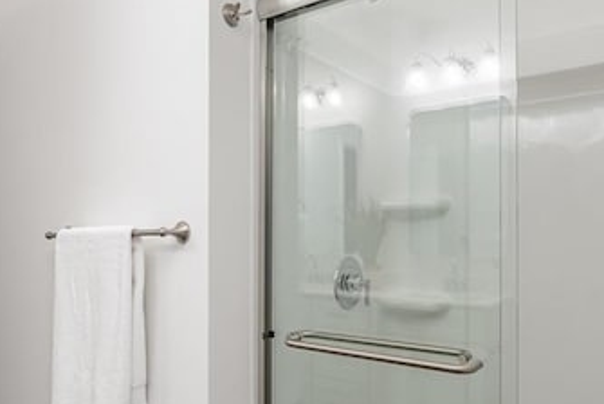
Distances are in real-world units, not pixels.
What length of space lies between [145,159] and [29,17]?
0.81 metres

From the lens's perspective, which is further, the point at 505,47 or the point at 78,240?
the point at 78,240

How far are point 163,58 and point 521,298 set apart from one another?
1.30 m

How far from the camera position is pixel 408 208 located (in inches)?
49.8

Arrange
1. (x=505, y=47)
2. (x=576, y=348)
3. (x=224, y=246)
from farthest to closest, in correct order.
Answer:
(x=576, y=348), (x=224, y=246), (x=505, y=47)

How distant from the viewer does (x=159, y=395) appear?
136cm

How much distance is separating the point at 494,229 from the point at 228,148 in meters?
0.65

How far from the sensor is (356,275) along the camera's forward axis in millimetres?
1379

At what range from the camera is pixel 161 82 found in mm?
1399

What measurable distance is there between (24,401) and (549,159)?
6.14 feet

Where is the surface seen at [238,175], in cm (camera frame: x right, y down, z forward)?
(-16, -6, 138)

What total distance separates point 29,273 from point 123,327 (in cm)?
65

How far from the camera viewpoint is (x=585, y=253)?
1.66m

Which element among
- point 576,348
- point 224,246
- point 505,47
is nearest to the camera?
point 505,47

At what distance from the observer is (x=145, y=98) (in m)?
1.44

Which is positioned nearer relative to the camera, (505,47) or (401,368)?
(505,47)

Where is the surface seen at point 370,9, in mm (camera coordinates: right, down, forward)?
(166, -462, 1349)

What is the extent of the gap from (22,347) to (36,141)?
0.68 meters

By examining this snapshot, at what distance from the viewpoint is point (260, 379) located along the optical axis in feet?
4.66

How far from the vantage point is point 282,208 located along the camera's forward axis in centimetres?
146

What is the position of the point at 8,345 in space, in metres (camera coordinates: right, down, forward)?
(-1.02, 0.50, 1.86)

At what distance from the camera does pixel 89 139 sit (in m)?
1.60

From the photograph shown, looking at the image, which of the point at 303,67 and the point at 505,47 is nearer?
the point at 505,47
